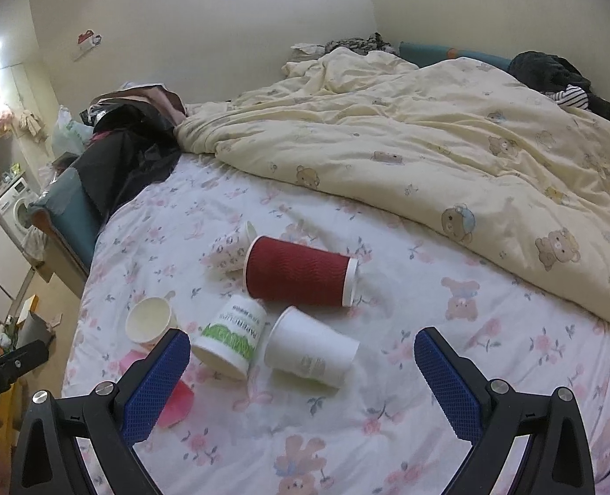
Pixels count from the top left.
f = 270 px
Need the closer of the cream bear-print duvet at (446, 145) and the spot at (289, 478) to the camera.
The spot at (289, 478).

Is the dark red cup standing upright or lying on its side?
lying on its side

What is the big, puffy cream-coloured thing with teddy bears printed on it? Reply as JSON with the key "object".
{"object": "duvet"}

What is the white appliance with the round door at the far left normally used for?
washing clothes

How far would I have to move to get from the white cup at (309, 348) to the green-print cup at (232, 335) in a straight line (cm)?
Around 8.2 centimetres.

